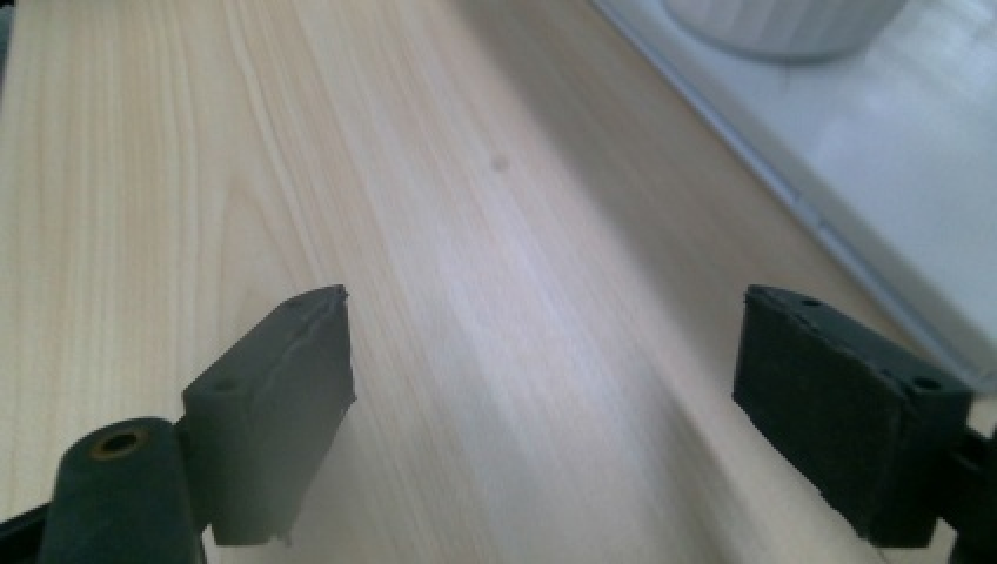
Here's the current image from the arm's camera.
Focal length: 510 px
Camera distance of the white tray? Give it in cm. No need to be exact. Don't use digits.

fifteen centimetres

